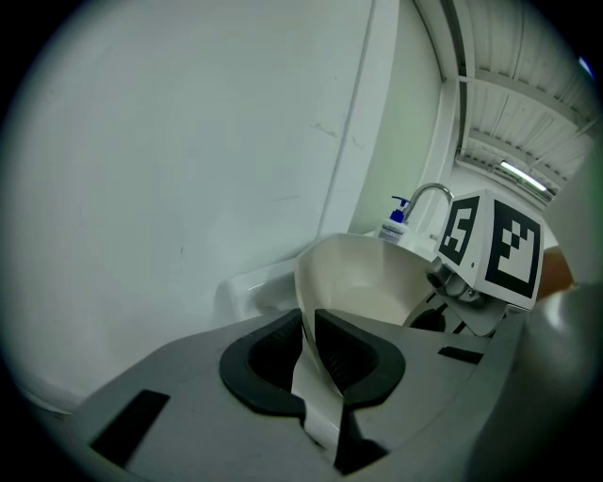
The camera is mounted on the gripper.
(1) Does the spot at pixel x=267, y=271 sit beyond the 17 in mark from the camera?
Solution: no
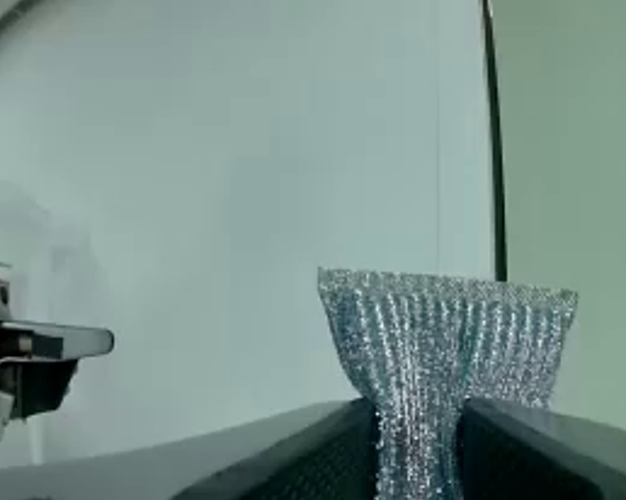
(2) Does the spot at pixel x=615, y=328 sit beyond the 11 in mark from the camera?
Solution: yes
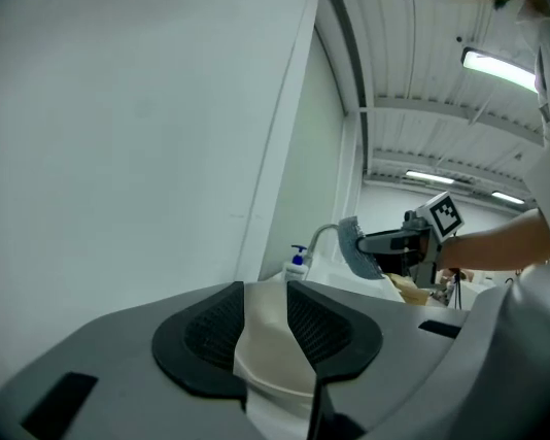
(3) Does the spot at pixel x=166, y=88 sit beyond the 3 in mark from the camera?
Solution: yes
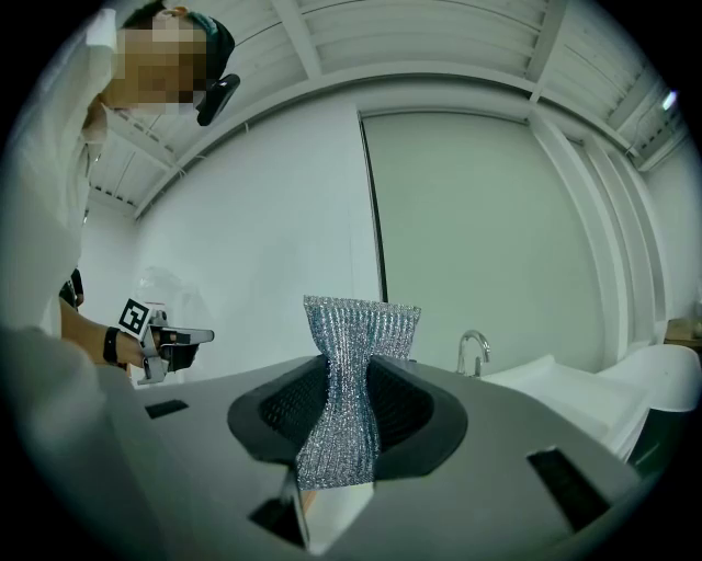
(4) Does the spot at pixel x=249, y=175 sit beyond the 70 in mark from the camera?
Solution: no
